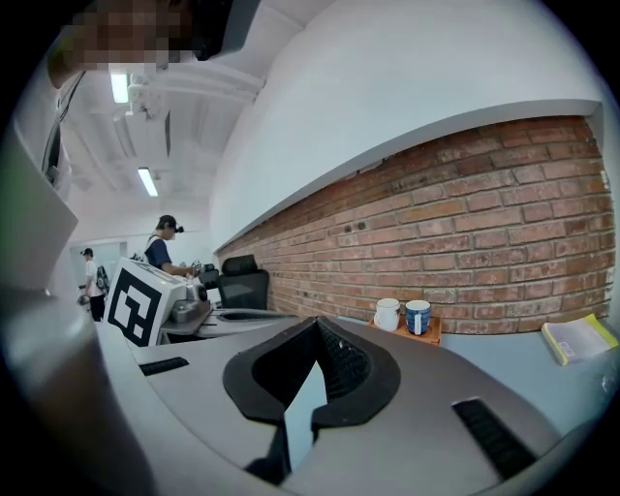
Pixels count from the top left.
Q1. So how far away from us is the spot at pixel column 273, row 338 in this picture?
(a) 69.1 centimetres
(b) 33.0 centimetres
(c) 7.5 centimetres
(d) 15.8 centimetres
A1. c

Q2. Is the spot at pixel column 239, row 286 farther from the camera than the spot at pixel column 396, row 166, or is it the other way around?
(a) the spot at pixel column 239, row 286
(b) the spot at pixel column 396, row 166
A2. a

Q3. Which object has the greater depth, the spot at pixel column 323, row 304 or the black office chair located at column 241, row 281?
(a) the spot at pixel column 323, row 304
(b) the black office chair located at column 241, row 281
A3. b

Q4. Depth estimate for the spot at pixel column 248, row 204, please.
(a) 1055.5 centimetres
(b) 243.0 centimetres
(c) 506.4 centimetres
(d) 116.6 centimetres
A4. d

Q5. Estimate, in the real 3D scene, the distance from the spot at pixel column 248, row 204 to the black office chair located at column 241, row 281.
(a) 69.5 centimetres
(b) 124.6 centimetres
A5. a

Q6. Let me check the distance from the spot at pixel column 396, row 166 to the spot at pixel column 239, row 286.
(a) 284.7 centimetres
(b) 143.5 centimetres
A6. b

